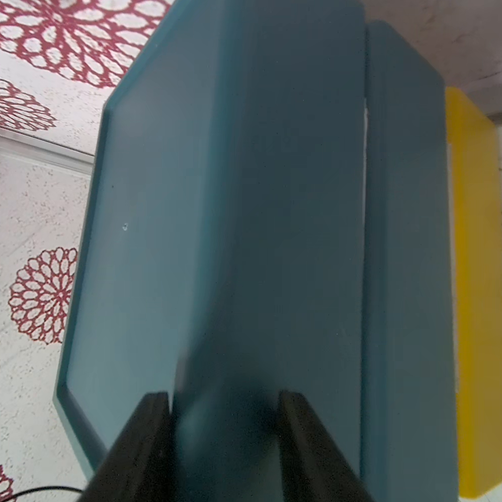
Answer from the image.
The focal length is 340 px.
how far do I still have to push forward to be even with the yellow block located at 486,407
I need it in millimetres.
54 mm in the pointing direction.
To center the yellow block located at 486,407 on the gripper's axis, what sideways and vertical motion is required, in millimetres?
Go 134 mm to the right and 69 mm down.
